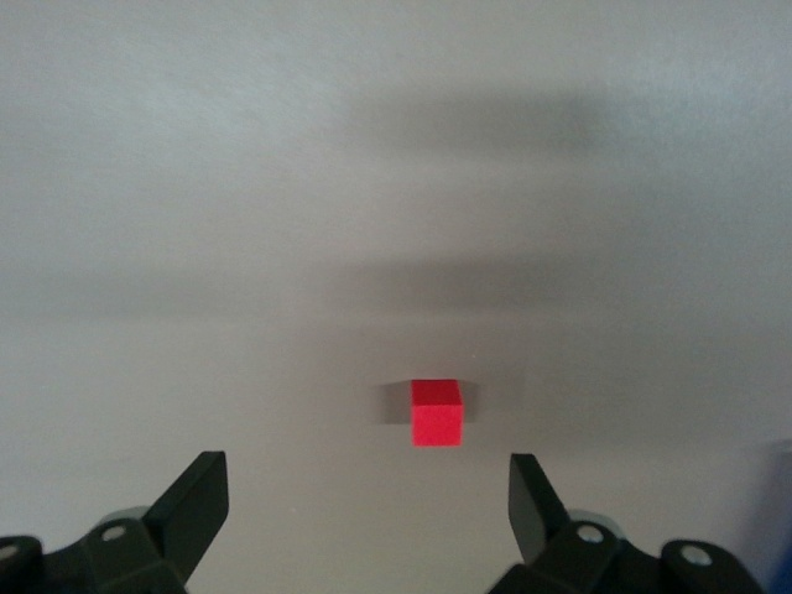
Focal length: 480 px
1. How far is the small bright red cube from me, looking through this camera?
325 mm
2. will need to grip the small bright red cube, how wide is it
34 mm
